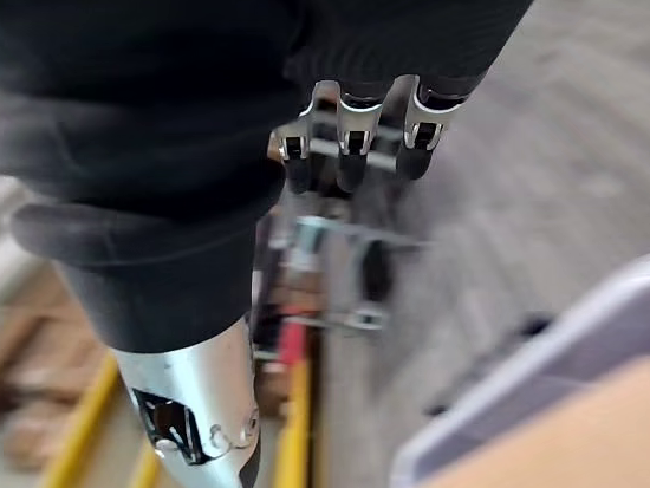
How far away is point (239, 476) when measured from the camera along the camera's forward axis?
9.3 centimetres

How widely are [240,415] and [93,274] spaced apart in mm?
50

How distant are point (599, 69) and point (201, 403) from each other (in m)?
1.147

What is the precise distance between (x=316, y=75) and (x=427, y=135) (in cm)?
9.4

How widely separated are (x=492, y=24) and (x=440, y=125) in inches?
3.14

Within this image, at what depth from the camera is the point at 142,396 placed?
7.1 centimetres

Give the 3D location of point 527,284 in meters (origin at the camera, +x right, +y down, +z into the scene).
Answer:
(0.490, 0.100, 0.906)

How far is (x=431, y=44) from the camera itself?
76 mm

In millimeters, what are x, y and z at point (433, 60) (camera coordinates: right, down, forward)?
(23, -39, 82)

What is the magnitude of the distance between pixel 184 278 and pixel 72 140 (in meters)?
0.026

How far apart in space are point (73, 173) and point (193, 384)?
47mm

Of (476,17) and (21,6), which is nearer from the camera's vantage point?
(21,6)

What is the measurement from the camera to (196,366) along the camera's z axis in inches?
2.77

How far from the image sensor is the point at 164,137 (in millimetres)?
46

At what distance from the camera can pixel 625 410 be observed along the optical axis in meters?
0.168

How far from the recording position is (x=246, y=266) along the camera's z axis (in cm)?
7.1

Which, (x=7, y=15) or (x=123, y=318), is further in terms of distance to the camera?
(x=123, y=318)

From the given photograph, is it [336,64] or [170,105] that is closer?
[170,105]

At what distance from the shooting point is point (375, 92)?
0.146 m

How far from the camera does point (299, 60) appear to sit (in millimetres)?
66

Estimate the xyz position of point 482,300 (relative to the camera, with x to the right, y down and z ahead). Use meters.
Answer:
(0.431, 0.158, 1.012)
